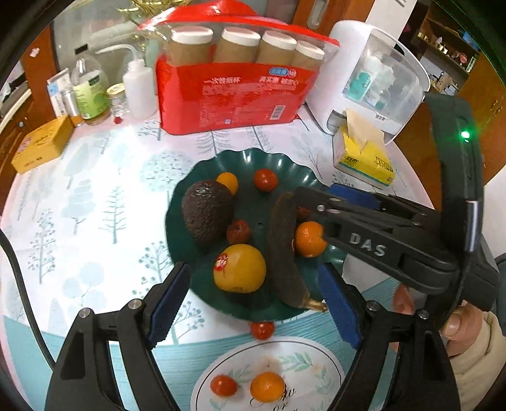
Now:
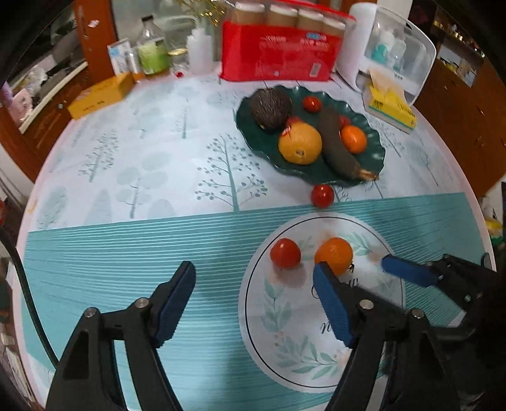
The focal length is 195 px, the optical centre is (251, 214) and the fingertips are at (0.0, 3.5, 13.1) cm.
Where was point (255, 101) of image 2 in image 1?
[188, 203]
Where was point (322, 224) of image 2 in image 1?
[261, 351]
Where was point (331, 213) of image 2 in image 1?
[272, 338]
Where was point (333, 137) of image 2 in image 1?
[283, 254]
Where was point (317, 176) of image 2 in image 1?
[259, 306]
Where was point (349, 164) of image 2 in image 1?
[298, 297]
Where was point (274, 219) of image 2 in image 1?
[213, 351]
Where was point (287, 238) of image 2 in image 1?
[224, 373]
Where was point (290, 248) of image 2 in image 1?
[226, 387]
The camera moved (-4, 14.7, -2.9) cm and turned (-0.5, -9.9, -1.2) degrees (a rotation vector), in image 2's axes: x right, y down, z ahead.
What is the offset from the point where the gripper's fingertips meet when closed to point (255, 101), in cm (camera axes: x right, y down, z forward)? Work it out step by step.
Same point in image 1: (188, 203)
Lens distortion: too large to triangulate
Depth ≈ 23.8 cm
Right of the camera ≈ 0.5 cm
Down from the camera ≈ -15.8 cm
From the fingertips = (right, down, depth) - fingertips = (0.5, -15.8, 23.8) - (0.0, 3.5, 13.1) = (0.5, -19.3, 10.7) cm
Between the fingers? no
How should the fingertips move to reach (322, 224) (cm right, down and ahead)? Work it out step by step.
Same point in image 1: (261, 351)
Lens distortion: too large to triangulate
Depth ≈ 21.2 cm
Right of the camera ≈ 8.1 cm
Down from the camera ≈ 1.2 cm
From the fingertips = (right, down, depth) - fingertips = (8.1, 1.2, 21.2) - (0.0, 3.5, 13.1) = (8.1, -2.3, 8.1) cm
Between the fingers? no
